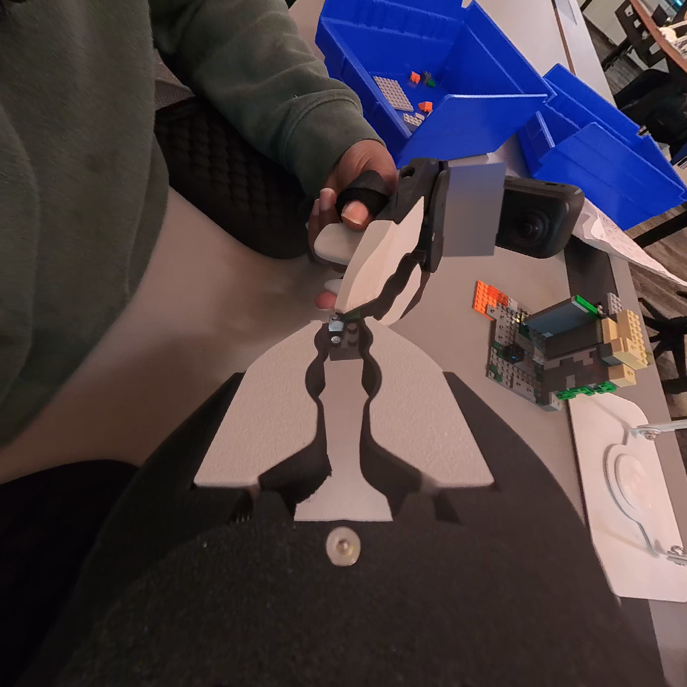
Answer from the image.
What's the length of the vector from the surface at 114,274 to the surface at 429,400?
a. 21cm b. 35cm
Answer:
a.
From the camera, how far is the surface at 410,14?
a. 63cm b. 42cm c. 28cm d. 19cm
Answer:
b.
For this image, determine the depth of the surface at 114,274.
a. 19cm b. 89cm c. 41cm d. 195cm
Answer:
a.
